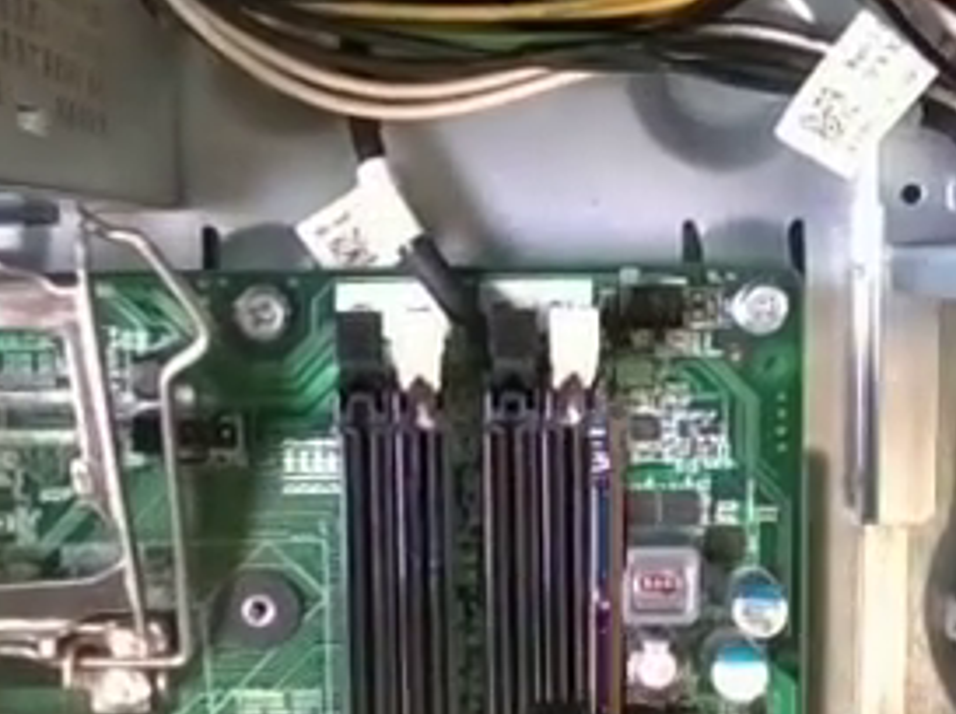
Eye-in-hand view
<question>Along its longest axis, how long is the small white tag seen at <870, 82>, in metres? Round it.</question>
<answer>About 0.02m.</answer>
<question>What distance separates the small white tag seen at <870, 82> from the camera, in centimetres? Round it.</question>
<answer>About 18cm.</answer>
